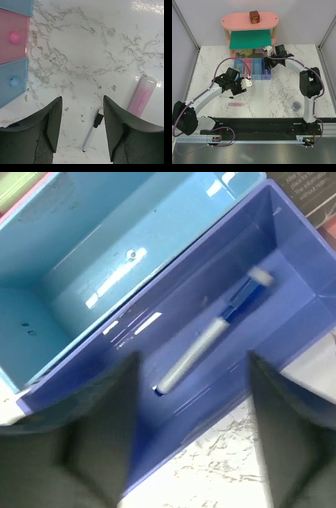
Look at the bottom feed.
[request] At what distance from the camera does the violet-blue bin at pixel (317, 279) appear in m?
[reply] Looks like 0.183m.
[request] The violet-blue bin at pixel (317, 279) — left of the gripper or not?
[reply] nope
